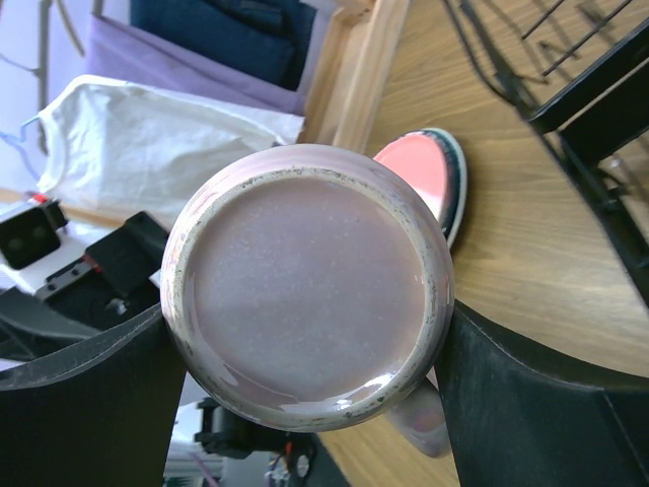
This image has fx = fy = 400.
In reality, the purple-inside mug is 7.9 centimeters wide.
